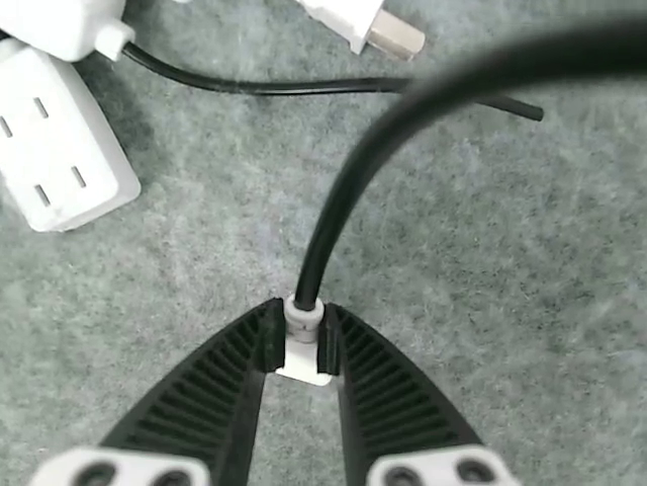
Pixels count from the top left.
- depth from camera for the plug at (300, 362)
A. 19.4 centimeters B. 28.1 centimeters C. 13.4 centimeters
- C
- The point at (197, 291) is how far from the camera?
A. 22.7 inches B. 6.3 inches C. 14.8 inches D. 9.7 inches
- B
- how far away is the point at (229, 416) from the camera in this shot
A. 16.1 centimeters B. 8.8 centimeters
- B
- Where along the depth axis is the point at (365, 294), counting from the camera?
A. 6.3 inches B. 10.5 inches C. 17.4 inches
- A
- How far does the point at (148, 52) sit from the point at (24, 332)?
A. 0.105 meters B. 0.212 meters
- A
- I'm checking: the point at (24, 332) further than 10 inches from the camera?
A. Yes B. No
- B
